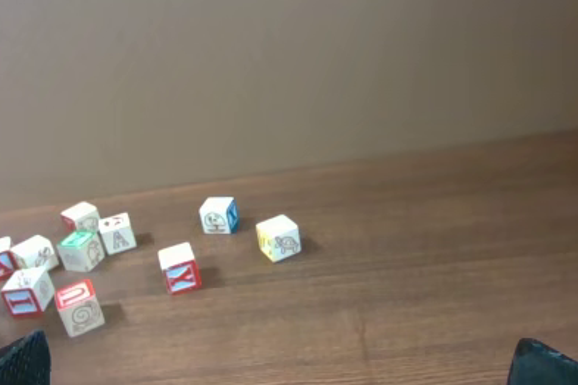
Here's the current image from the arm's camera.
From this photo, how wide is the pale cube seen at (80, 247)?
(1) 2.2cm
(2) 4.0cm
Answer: 2
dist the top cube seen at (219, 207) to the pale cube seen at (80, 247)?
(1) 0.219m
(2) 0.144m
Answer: 2
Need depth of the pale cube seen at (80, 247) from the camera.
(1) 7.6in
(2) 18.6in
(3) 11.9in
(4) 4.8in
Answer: 2
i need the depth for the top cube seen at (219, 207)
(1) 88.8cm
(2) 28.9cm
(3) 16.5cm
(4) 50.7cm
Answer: 4
